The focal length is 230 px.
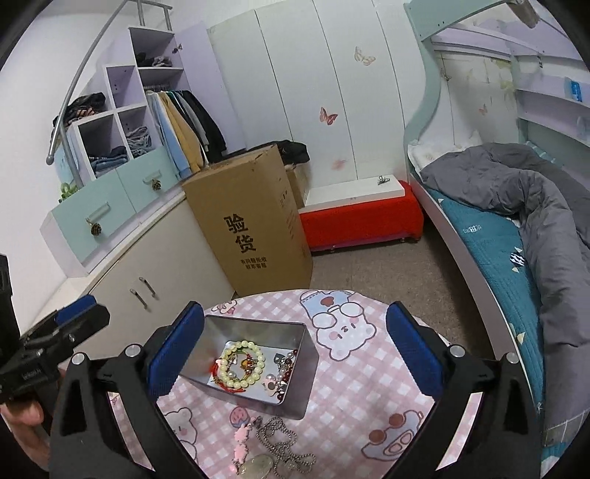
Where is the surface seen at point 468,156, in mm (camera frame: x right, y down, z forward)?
(1036, -500, 995)

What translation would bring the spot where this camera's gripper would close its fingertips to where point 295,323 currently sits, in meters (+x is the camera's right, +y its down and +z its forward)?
(0.000, 0.052, 0.101)

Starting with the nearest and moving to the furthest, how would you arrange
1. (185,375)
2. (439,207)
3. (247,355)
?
(185,375), (247,355), (439,207)

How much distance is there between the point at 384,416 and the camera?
0.545 ft

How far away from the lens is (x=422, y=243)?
136.9cm

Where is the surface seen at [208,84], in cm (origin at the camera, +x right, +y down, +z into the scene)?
(-59.3, -108.3, 123.6)

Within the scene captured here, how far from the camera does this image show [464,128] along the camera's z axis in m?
1.152

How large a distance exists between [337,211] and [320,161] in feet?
1.447

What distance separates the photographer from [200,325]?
10.2 centimetres

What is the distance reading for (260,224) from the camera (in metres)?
1.069

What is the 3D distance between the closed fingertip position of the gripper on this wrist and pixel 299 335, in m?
0.133

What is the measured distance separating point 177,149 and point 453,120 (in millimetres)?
1802

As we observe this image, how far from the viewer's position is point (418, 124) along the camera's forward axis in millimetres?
1235

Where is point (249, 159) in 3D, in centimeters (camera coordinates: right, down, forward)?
(-19.3, -35.1, 93.3)

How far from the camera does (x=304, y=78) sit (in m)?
1.228

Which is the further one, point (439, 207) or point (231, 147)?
point (231, 147)

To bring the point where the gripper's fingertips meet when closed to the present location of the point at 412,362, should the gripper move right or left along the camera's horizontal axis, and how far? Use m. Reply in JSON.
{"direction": "right", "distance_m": 0.049}

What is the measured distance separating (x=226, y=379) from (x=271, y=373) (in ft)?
0.199

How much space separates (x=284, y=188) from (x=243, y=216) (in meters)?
0.266

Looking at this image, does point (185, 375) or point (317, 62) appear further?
point (317, 62)

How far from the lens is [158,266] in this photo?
0.846 m

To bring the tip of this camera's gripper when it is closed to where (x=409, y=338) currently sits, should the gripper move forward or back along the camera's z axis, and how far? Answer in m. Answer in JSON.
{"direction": "back", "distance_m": 0.047}

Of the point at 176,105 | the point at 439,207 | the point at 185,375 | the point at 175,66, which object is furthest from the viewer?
the point at 175,66

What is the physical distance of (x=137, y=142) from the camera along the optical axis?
90.5cm

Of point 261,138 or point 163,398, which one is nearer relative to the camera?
point 163,398

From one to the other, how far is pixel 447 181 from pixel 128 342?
64.00 inches

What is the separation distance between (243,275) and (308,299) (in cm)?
98.9
